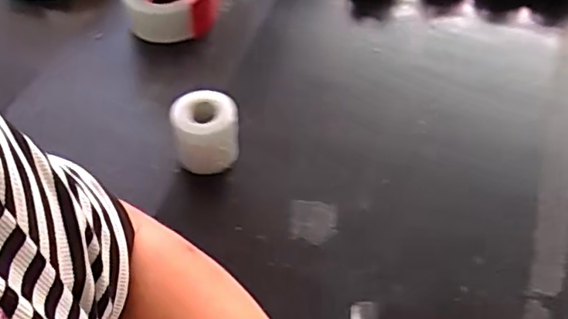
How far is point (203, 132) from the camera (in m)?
0.603
